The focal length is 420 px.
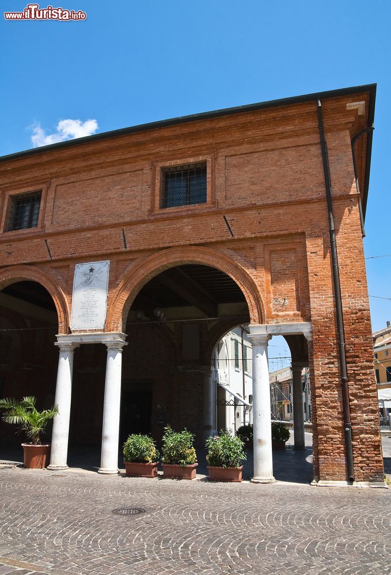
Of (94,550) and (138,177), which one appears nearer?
(94,550)

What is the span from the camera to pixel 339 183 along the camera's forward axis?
9.59 metres

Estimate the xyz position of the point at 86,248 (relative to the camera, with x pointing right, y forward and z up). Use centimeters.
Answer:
(-290, 1129, 103)

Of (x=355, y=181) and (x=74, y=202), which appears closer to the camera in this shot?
(x=355, y=181)

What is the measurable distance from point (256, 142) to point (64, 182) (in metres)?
5.59

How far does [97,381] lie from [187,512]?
12.1 m

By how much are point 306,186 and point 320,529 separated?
281 inches

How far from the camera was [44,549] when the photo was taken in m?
4.55

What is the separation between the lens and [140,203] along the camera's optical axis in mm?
11172

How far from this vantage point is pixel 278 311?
30.9 feet

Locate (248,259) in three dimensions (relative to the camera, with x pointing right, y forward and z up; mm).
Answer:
(1235, 9883, 664)

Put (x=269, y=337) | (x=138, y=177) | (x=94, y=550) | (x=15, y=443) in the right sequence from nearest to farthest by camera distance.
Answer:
(x=94, y=550)
(x=269, y=337)
(x=138, y=177)
(x=15, y=443)

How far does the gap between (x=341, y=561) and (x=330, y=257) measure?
6.19 m

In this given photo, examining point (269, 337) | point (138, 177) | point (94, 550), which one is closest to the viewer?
point (94, 550)

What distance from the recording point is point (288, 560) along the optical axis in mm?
4273

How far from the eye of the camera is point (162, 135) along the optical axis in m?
11.1

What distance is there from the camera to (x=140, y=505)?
21.6ft

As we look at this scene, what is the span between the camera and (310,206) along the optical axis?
970cm

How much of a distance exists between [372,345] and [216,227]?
4377mm

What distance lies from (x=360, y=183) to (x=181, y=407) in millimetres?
10177

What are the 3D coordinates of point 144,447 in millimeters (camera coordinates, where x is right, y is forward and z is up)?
(-1119, 9367, -3530)

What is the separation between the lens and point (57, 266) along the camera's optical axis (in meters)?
11.6

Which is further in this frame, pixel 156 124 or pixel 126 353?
pixel 126 353
